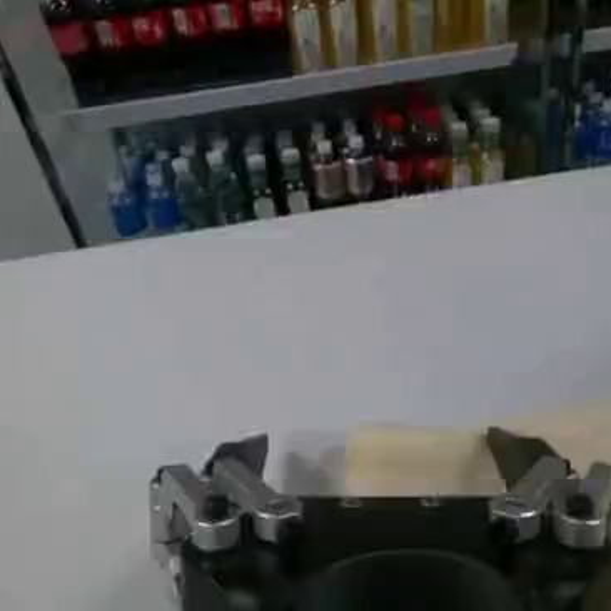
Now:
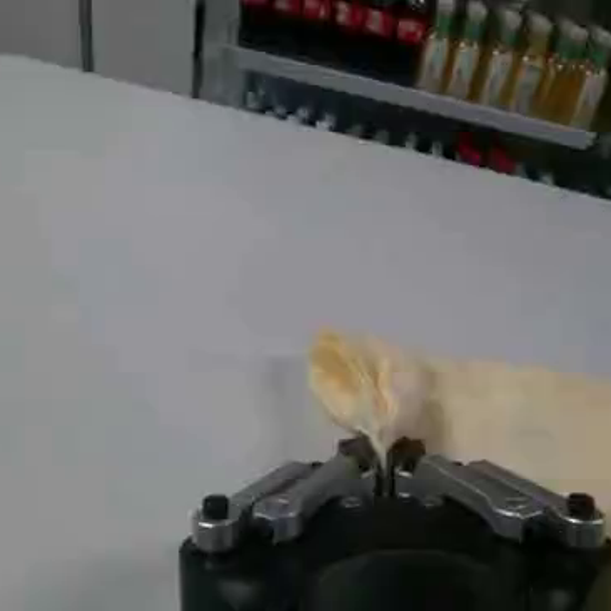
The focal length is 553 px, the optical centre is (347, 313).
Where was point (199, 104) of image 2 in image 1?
[13, 267]
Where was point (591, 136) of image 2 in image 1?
[514, 46]
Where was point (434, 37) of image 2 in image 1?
[298, 7]
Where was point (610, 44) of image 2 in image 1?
out of view
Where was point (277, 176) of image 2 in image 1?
[151, 378]
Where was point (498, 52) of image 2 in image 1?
out of view
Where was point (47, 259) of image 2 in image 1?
out of view
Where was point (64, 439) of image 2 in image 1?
out of view
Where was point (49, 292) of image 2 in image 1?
out of view
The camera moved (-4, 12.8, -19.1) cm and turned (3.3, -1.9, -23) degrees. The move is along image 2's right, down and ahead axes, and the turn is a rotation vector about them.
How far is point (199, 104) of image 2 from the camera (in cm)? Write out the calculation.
Same point in image 1: (13, 267)
Lens distortion: small
Corrected for the turn = (13, 267) rotated by (-3.3, 1.9, 23) degrees = (77, 179)
Shift in x = 77 - 199 = -122 px
Pixels from centre = 77 - 347 = -270 px
Depth = (focal length * move right - pixels from centre * move ahead) / shift = (553 * (-4) - (-270) * (-19.1)) / (-122) = (-2212 - 5157) / (-122) = -7369 / (-122) = 60.4 cm
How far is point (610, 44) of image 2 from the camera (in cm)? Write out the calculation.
Same point in image 1: out of view, so can't triangulate
Depth by eye: about 121.4 cm
